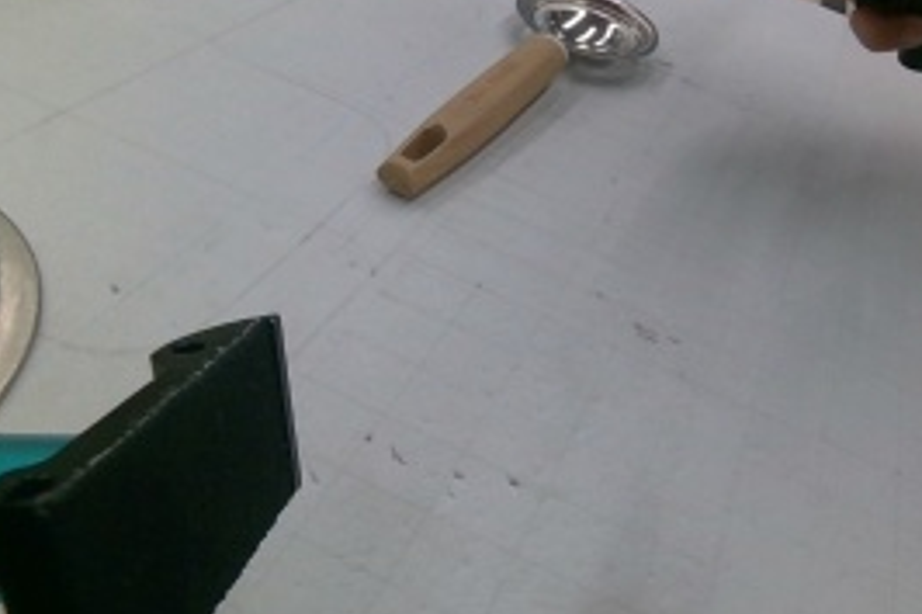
Query: Determine whether the utensil located at <590, 26> or the handle located at <483, 109> is closer to the camera. Answer in a sentence.
Result: Weighing the utensil located at <590, 26> against the handle located at <483, 109> for camera distance, the nearer is the handle.
